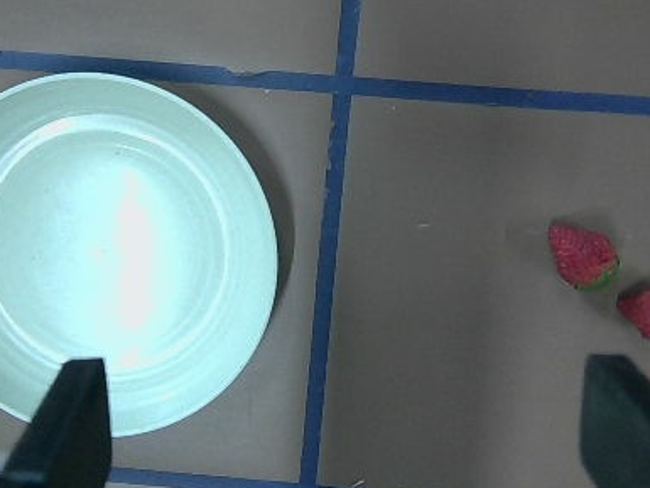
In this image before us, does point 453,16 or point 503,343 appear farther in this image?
point 503,343

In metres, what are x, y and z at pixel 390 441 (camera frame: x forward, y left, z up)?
(0.466, -0.037, -0.113)

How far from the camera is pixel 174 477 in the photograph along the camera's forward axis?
0.471 meters

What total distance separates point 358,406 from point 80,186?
0.199 metres

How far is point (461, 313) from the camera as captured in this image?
0.448 m

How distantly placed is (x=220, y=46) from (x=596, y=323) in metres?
0.257

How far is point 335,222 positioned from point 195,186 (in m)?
0.079

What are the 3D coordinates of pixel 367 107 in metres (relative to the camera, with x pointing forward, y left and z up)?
(0.420, -0.023, 0.073)

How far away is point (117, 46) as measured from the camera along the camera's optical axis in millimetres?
412

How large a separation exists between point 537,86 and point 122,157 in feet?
0.736

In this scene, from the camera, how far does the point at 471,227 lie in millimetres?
436

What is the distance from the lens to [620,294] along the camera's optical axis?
0.446 meters

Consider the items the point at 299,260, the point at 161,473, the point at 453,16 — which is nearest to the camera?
the point at 453,16

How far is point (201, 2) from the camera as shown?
40.6cm

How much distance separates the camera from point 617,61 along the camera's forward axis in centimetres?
41.5

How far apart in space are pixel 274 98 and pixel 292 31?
0.121ft

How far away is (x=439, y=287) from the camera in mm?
444

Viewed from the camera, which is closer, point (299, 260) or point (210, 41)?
point (210, 41)

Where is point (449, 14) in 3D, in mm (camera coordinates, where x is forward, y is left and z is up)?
(409, -65, 120)

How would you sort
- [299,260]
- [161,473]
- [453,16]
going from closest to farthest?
1. [453,16]
2. [299,260]
3. [161,473]

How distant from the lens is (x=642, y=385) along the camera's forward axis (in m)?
0.134

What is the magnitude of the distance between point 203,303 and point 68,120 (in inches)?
4.82

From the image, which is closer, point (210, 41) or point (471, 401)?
point (210, 41)
